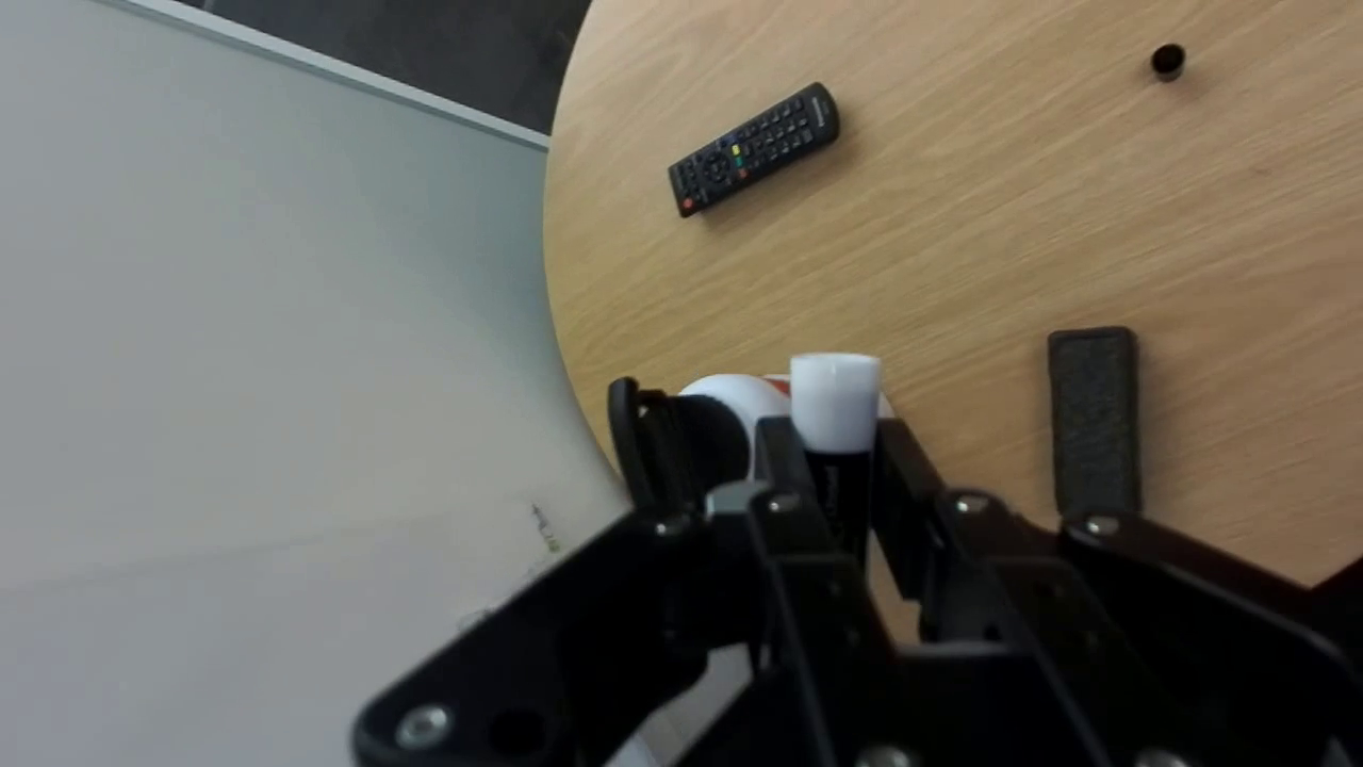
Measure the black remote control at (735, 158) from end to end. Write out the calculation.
True size ≈ 15.8 cm
Edges: (673, 191), (835, 105)
Size in pixels = √((835 − 673)² + (191 − 105)²) = 183 px
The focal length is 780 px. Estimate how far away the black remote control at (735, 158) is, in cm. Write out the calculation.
Depth = focal length × true size / size in pixels = 780 × 15.8 / 183 = 67.3 cm
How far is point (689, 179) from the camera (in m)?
0.692
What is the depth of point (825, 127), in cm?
62.1
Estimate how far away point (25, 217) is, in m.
0.547
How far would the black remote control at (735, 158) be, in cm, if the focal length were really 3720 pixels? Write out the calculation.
Depth = focal length × true size / size in pixels = 3720 × 15.8 / 183 = 321.2 cm
